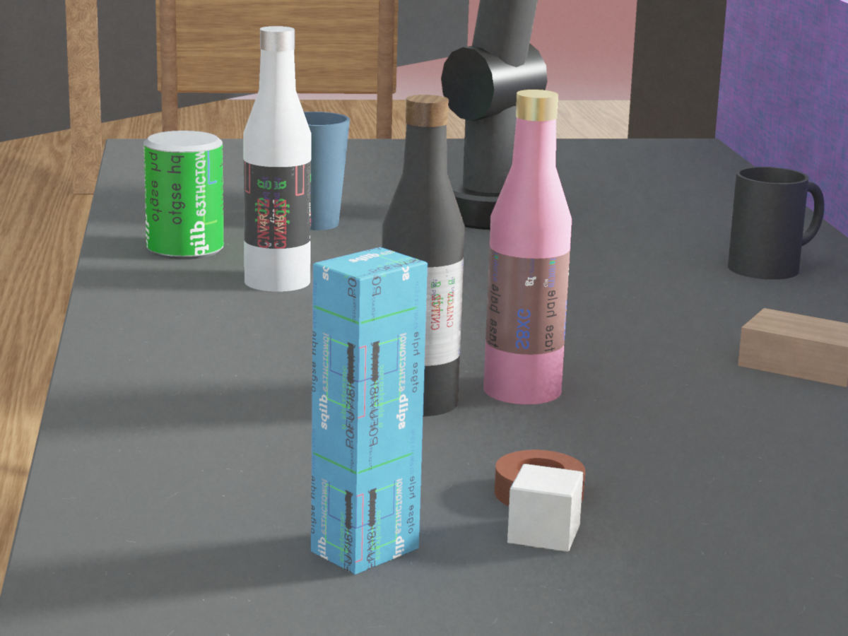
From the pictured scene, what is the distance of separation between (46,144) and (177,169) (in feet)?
12.452

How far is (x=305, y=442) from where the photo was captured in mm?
1179

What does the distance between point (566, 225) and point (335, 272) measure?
32.5cm

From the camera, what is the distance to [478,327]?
1.425m

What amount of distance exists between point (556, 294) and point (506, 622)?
1.169 ft

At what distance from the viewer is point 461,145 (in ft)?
6.820

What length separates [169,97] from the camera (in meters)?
2.923

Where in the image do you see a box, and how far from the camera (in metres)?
(367, 407), 0.962 metres

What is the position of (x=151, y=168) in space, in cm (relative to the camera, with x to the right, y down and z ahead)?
(-25.6, -14.0, 156.7)

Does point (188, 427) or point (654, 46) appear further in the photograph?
point (654, 46)

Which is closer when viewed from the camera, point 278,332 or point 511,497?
point 511,497

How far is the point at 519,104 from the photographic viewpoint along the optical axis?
1.209 metres

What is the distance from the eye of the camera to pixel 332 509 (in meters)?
0.994

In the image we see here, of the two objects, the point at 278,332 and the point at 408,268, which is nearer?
the point at 408,268

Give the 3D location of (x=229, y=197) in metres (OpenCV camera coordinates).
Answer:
(-0.211, -0.131, 1.810)

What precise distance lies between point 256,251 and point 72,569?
0.553 m

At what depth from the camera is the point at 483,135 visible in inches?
67.10

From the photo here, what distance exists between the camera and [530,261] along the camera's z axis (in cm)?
122.4
